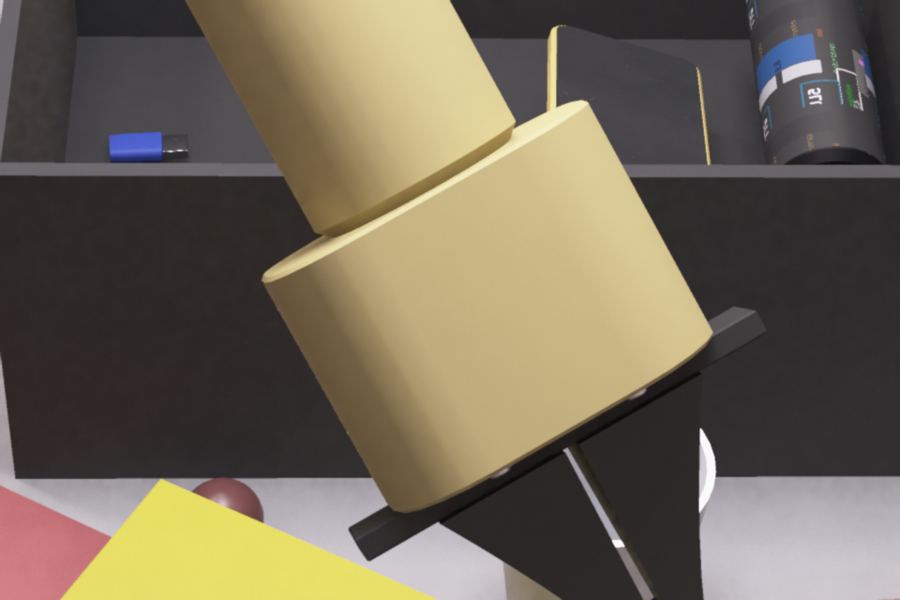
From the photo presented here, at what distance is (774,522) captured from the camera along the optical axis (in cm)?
111.5

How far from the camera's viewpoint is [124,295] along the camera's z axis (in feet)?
3.431

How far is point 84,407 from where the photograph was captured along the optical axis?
108.9 centimetres

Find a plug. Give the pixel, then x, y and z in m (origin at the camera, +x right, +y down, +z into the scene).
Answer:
(146, 147), at (-0.143, -0.072, 1.254)

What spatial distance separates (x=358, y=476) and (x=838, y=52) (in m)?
0.295

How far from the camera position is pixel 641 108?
1187 mm

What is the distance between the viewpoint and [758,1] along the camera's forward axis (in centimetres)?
124.4

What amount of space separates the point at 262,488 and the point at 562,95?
0.220m

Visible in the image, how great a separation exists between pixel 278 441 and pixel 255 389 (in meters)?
0.032

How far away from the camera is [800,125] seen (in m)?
1.179

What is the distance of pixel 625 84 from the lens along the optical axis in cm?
120.4

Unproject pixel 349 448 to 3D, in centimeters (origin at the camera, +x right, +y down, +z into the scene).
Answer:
(-4.2, 6.2, 111.2)

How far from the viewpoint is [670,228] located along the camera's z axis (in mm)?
1031

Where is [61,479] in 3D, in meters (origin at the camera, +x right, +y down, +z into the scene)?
(-0.163, 0.075, 1.118)

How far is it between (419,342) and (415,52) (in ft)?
0.203

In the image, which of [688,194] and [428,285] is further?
[688,194]

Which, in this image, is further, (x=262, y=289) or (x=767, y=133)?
(x=767, y=133)

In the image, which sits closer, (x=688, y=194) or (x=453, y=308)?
(x=453, y=308)
